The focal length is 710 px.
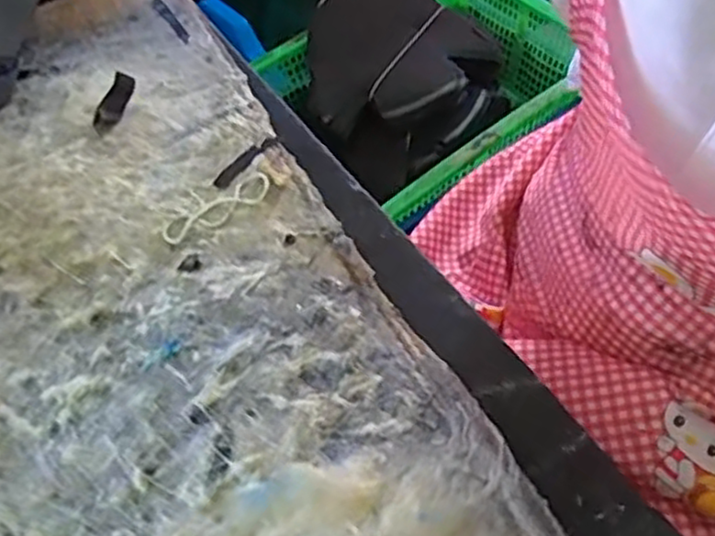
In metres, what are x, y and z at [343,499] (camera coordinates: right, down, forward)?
(-0.004, 0.084, 0.266)

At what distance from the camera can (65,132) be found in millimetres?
407

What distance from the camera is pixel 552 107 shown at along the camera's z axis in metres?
0.712

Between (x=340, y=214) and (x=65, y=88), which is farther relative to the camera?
(x=65, y=88)

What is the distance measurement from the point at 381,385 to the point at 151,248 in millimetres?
134

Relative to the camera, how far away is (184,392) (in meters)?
0.303

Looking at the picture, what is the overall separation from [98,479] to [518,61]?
75.3 centimetres

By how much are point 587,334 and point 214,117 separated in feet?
0.776

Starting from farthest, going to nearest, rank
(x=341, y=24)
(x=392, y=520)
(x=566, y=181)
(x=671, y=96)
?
(x=341, y=24), (x=566, y=181), (x=392, y=520), (x=671, y=96)

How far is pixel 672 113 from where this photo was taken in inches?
8.66

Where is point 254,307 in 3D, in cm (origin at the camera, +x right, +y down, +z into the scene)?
(-4.4, 1.7, 32.3)

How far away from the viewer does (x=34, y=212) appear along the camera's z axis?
0.372 metres

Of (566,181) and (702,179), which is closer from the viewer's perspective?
(702,179)

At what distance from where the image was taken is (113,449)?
0.966ft

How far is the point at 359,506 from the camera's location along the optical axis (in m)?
0.264

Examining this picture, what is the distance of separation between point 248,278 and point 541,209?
0.202 m

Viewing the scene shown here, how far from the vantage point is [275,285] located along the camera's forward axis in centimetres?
32.9

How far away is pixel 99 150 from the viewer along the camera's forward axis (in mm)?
391

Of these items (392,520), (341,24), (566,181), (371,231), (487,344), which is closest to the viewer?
(392,520)

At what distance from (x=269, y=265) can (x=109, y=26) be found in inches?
8.98

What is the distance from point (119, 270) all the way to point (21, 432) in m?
0.080

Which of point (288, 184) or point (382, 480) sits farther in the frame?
point (288, 184)

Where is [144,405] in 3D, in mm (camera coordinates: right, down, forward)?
(-84, 55, 301)
